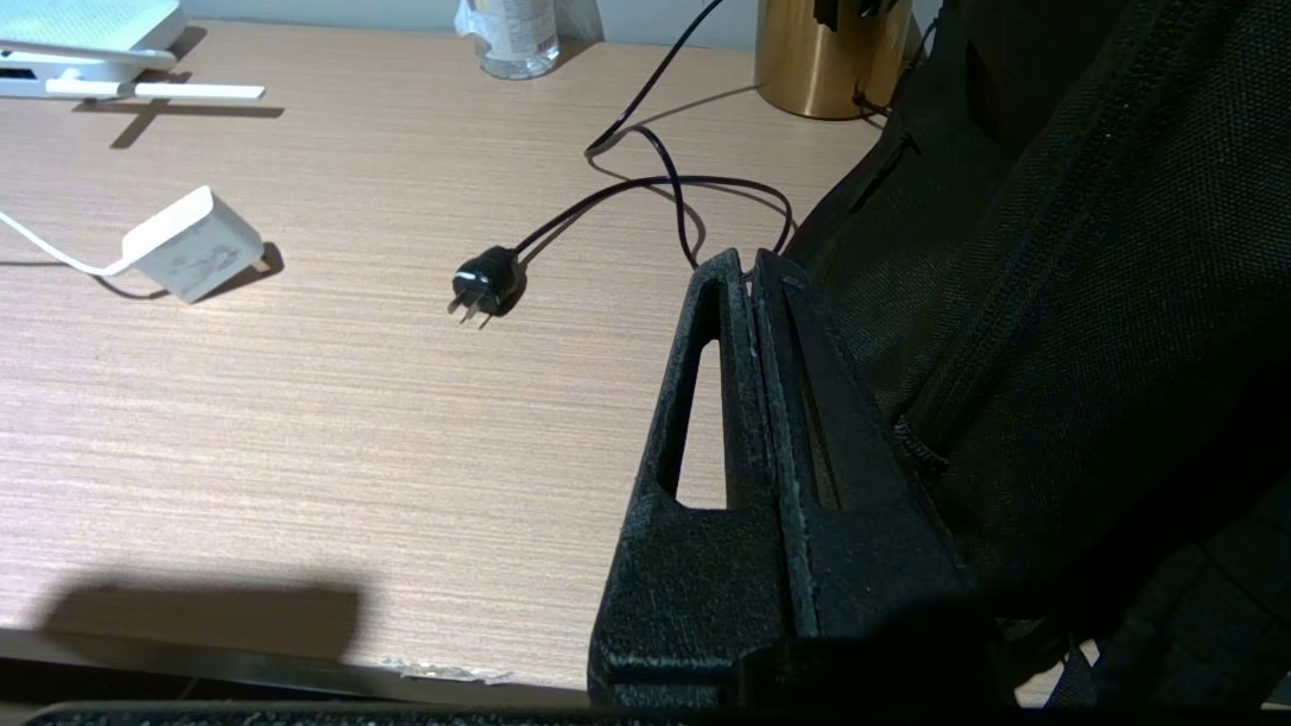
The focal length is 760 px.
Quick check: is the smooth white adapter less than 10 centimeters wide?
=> yep
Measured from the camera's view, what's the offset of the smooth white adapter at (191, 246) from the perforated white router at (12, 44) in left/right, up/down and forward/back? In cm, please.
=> 23.6 centimeters right, 16.5 centimeters down and 14.8 centimeters back
